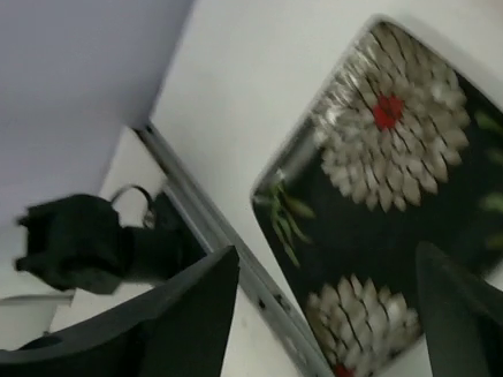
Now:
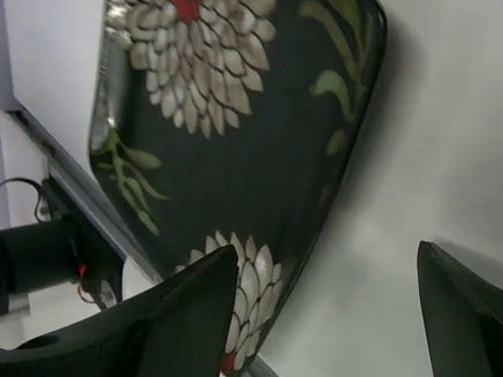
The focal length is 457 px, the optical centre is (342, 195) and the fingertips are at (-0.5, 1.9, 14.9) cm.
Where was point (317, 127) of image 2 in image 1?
[479, 228]
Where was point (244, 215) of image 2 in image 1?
[388, 269]
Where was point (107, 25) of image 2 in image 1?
[313, 112]
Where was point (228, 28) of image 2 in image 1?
[419, 146]
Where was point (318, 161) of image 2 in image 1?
[474, 248]
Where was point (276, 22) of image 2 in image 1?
[464, 156]
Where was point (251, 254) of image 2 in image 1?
[383, 297]
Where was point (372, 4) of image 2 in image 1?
out of view
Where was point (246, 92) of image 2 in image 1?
[420, 191]
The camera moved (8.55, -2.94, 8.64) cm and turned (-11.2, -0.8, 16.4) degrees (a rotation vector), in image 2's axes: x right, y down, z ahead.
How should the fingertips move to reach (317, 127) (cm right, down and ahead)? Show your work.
In image 1: (479, 228)
Lens distortion: small
Corrected for the turn = (479, 228) rotated by (11.2, 0.8, -16.4) degrees = (479, 98)
Parallax in x = 479 − 317 = 162 px
Pixels from centre = 479 − 342 = 137 px
Depth = (focal length × move right − pixels from centre × move ahead) / parallax = (457 × 8.55 − 137 × 8.64) / 162 = (3907.35 − 1183.68) / 162 = 2723.67 / 162 = 16.8 cm
Right of the camera = (x − centre x) × depth / focal length = (317 − 342) × 16.8 / 457 = -0.9 cm
Down from the camera = (y − centre y) × depth / focal length = (127 − 195) × 16.8 / 457 = -2.5 cm
Offset = (right, down, depth) − fingertips = (-0.9, -2.5, 16.8) − (-0.5, 1.9, 14.9) = (-0.4, -4.4, 1.9) cm
Between the fingers? no
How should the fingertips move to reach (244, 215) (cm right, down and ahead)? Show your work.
In image 1: (388, 269)
Lens distortion: small
Corrected for the turn = (388, 269) rotated by (11.2, 0.8, -16.4) degrees = (400, 164)
Parallax in x = 400 − 244 = 156 px
Pixels from centre = 400 − 342 = 58 px
Depth = (focal length × move right − pixels from centre × move ahead) / parallax = (457 × 8.55 − 58 × 8.64) / 156 = (3907.35 − 501.12) / 156 = 3406.23 / 156 = 21.8 cm
Right of the camera = (x − centre x) × depth / focal length = (244 − 342) × 21.8 / 457 = -4.7 cm
Down from the camera = (y − centre y) × depth / focal length = (215 − 195) × 21.8 / 457 = 1.0 cm
Offset = (right, down, depth) − fingertips = (-4.7, 1.0, 21.8) − (-0.5, 1.9, 14.9) = (-4.2, -0.9, 6.9) cm
Between the fingers? no
